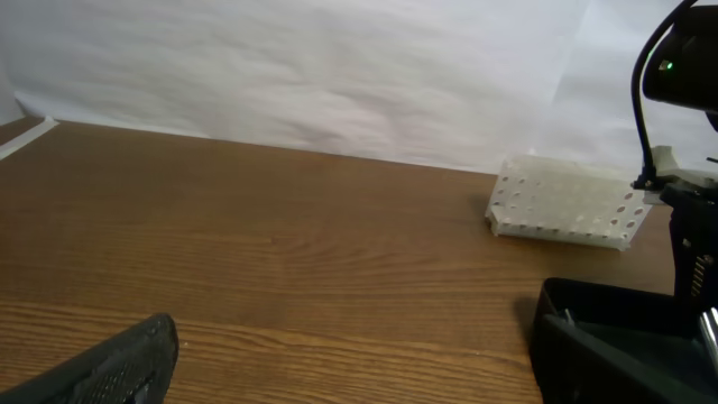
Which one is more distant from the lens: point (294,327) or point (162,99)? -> point (162,99)
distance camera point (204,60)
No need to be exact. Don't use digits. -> five hundred seventy-three millimetres
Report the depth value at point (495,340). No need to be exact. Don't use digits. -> three hundred twenty-two millimetres
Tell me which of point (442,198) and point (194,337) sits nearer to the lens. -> point (194,337)
